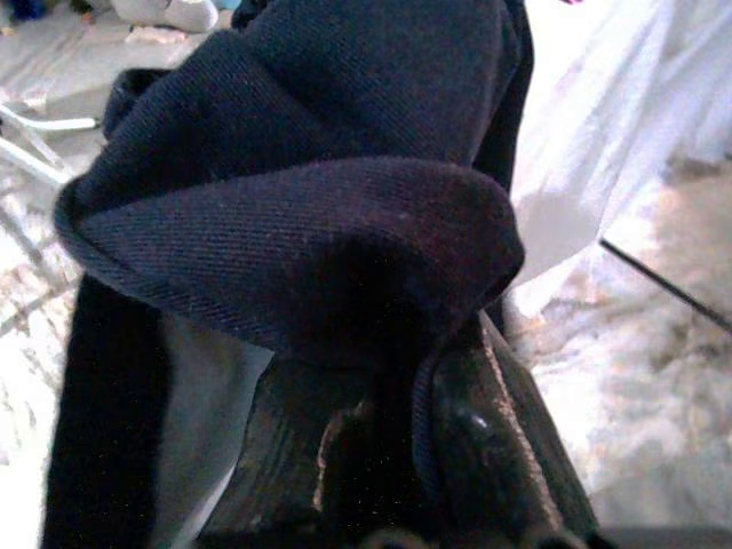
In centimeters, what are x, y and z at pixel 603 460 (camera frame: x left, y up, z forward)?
(-40.8, -33.5, 80.1)

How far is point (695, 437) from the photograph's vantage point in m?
0.835

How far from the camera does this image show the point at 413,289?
6.1 centimetres

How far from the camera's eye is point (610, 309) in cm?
100.5

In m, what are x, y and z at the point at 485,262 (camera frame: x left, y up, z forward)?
(-0.017, 0.001, 0.068)

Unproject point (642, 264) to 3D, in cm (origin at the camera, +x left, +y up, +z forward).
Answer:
(-64.7, 0.5, 109.1)

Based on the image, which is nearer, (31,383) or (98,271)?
(98,271)

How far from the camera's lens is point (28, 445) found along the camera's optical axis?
0.763 metres

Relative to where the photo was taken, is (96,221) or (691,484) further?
(691,484)

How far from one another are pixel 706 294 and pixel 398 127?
1.230 m

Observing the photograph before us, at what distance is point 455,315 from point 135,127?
0.051 m

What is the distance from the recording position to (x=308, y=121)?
0.235ft

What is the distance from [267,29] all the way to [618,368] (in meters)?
1.016

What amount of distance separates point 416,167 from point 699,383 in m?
1.084

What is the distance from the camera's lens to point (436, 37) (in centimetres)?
7.8

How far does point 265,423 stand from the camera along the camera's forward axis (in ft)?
0.184

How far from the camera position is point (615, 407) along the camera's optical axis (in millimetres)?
864

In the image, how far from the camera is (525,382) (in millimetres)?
63

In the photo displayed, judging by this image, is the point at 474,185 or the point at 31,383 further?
the point at 31,383

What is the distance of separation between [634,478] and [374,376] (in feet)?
3.017

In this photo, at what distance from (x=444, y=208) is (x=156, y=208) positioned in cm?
3.8
